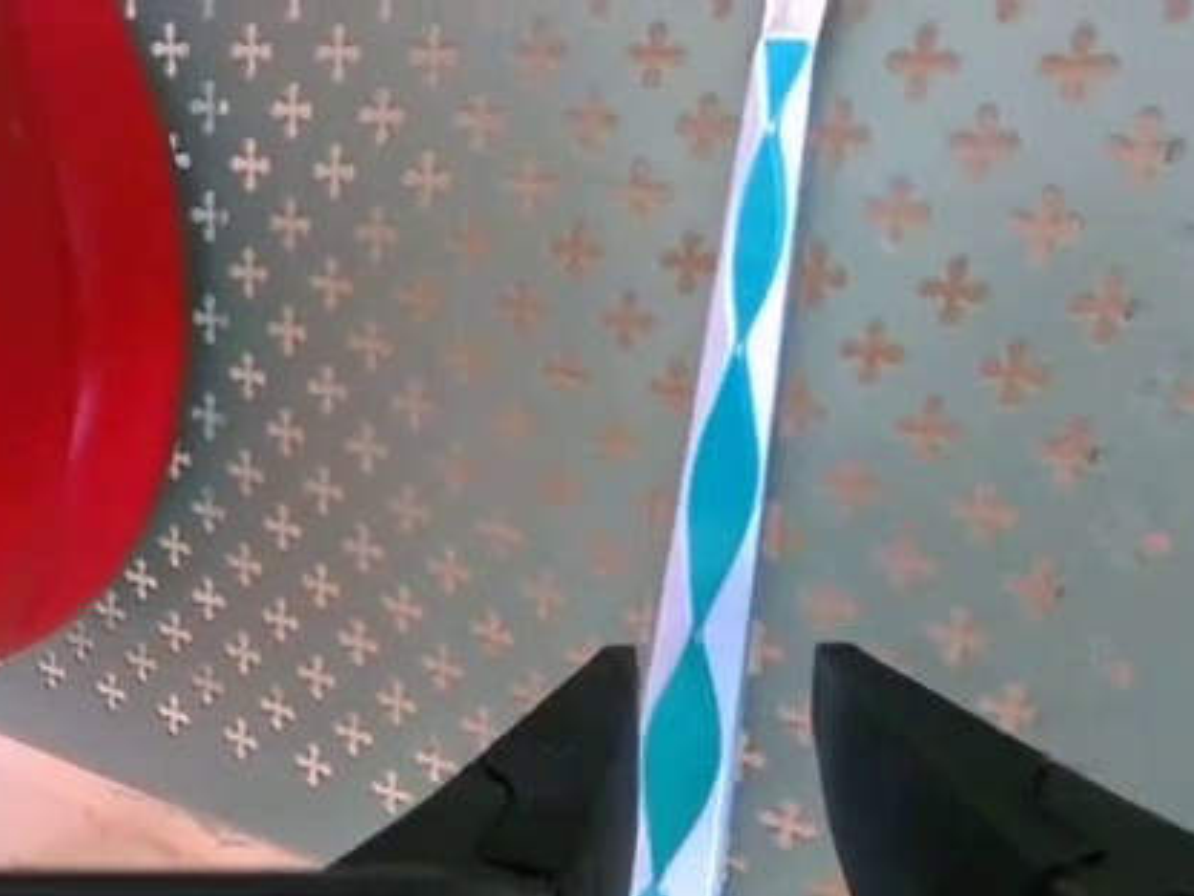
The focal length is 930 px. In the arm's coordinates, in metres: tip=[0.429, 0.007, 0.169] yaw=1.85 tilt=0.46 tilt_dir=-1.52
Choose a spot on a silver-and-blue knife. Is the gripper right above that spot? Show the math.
Silver-and-blue knife: at (730, 432)
Going straight down, the gripper lands at: (753, 646)
Offset right in the image: about -0.005 m
Offset up in the image: about 0.027 m
Image right, in the arm's axes = (cos(yaw), sin(yaw)) = (cos(1.85), sin(1.85)) = (-0.276, 0.961)
Image up, in the arm's axes = (-sin(yaw), cos(yaw)) = (-0.961, -0.276)
Move = offset right * image right + offset up * image up = -0.005 * (-0.276, 0.961) + 0.027 * (-0.961, -0.276) = (-0.025, -0.012) m
Target = tip + move = (0.429, 0.007) + (-0.025, -0.012) = (0.404, -0.005) m
Distance to move = sqrt((-0.025)^2 + (-0.012)^2) = 0.028 m
Lined up (within 0.02 m)? 0.028 >= 0.02, so no
